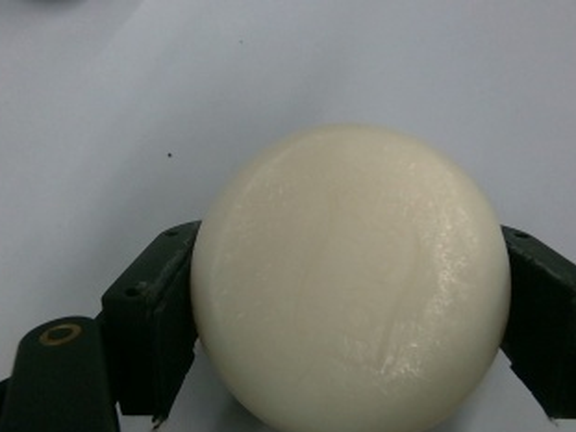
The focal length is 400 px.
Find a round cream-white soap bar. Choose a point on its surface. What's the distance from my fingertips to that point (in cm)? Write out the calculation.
Where the fingertips would meet: pixel (340, 249), depth ≈ 11.4 cm
Round cream-white soap bar: pixel (350, 271), depth ≈ 7.3 cm
Forward = object depth − fingertip depth = 7.3 − 11.4 = -4.1 cm
Right of the fingertips ≈ -0.1 cm
Down from the fingertips ≈ 0.1 cm
Straight-line distance = √(forward² + right² + down²) = √((-4.1)² + (-0.1)² + 0.1²) = 4.1 cm
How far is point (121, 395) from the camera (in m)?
0.07
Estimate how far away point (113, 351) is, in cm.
6.8
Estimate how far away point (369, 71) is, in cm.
13.7
